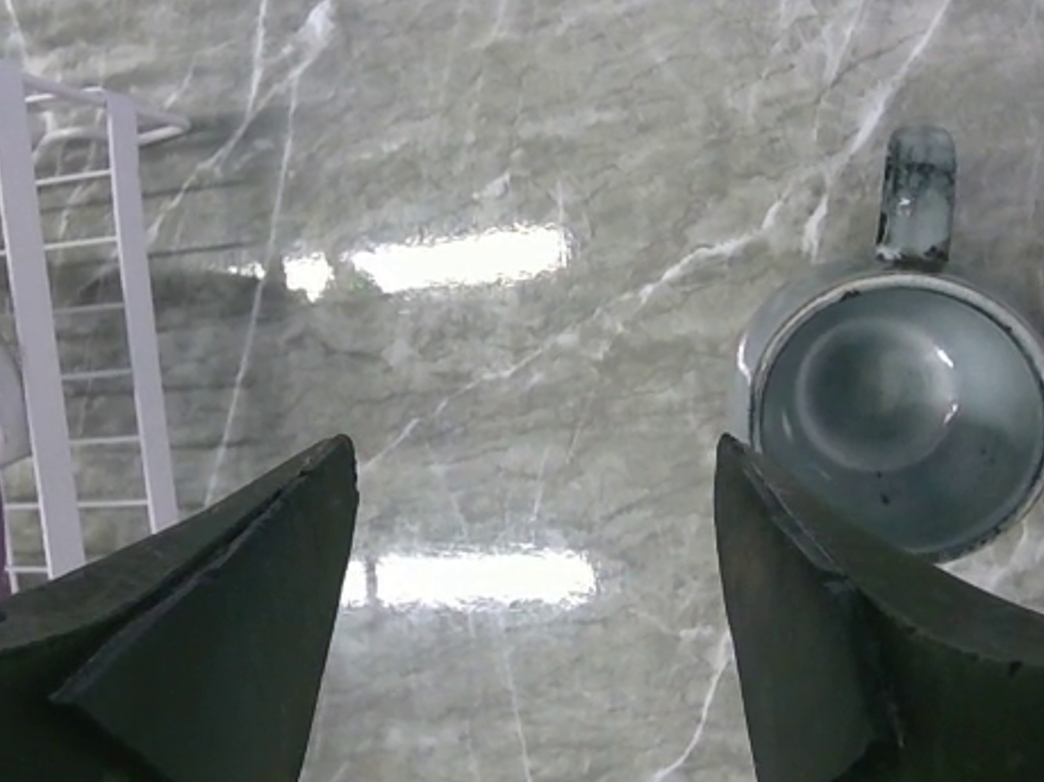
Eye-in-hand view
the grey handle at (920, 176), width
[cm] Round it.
2 centimetres

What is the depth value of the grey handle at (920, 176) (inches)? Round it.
10 inches

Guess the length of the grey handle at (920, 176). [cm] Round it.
4 centimetres

